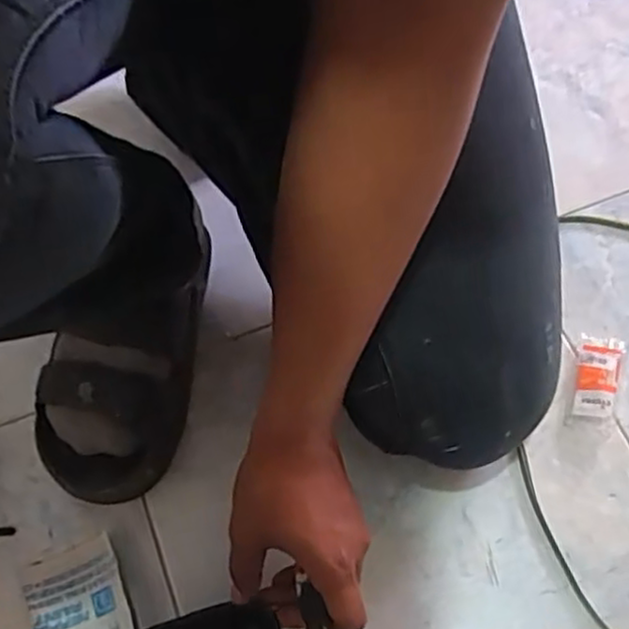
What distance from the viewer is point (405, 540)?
54.0 cm

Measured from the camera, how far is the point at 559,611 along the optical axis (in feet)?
1.621

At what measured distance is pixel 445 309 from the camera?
0.440m

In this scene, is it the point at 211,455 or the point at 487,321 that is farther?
the point at 211,455

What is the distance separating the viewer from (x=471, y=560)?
0.524m

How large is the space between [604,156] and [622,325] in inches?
8.43

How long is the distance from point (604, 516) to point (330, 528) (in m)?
0.250

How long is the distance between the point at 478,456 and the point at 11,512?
38.5 centimetres

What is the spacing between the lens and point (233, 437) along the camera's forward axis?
62.1 centimetres

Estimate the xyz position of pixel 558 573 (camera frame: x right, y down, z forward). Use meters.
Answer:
(0.191, 0.202, 0.509)

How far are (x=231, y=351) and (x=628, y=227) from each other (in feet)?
1.314

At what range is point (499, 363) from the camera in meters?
0.454

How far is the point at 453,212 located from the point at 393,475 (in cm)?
23.5

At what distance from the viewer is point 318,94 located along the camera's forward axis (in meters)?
0.358

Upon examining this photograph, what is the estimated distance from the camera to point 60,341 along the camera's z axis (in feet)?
2.052

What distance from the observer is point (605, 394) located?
22.14 inches

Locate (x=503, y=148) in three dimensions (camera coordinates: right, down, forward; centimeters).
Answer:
(12.2, -10.4, 45.5)

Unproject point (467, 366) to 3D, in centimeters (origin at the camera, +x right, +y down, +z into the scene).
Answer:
(10.1, 3.4, 45.4)

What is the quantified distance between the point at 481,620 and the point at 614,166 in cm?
47.8
